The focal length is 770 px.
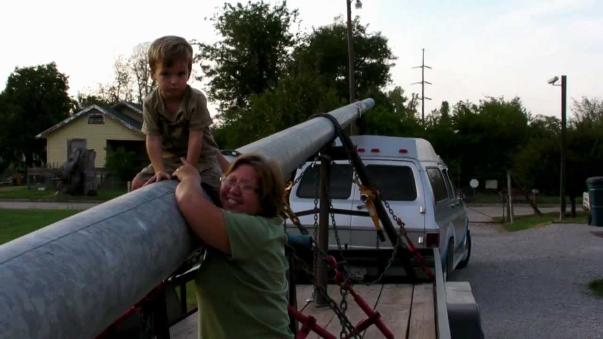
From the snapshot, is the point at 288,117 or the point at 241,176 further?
the point at 288,117

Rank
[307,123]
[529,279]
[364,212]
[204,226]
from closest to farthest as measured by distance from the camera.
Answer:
[204,226], [307,123], [364,212], [529,279]

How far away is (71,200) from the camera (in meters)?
36.5

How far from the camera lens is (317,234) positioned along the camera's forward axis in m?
7.23

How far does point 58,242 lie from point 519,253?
1584 centimetres

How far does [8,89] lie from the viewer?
64.9m

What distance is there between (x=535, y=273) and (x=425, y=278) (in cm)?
654

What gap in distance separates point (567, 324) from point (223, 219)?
8.02 meters

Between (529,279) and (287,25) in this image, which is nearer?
(529,279)

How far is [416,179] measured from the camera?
879 centimetres

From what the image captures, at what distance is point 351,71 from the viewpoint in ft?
95.4

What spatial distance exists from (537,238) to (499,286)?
784 centimetres

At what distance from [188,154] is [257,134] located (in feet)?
69.2

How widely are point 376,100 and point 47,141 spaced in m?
23.7

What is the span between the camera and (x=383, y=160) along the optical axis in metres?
8.89

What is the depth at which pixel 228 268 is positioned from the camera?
2.38m

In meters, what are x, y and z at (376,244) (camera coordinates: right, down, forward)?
(0.77, 0.76, 7.83)

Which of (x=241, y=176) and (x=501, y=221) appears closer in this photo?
(x=241, y=176)

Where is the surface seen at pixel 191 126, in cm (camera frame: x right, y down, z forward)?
(-46, -18, 318)

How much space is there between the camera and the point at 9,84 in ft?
214

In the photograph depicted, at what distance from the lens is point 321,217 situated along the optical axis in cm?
651

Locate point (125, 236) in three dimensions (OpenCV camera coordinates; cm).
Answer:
(-36, 14, 154)

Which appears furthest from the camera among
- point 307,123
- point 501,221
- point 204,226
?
point 501,221
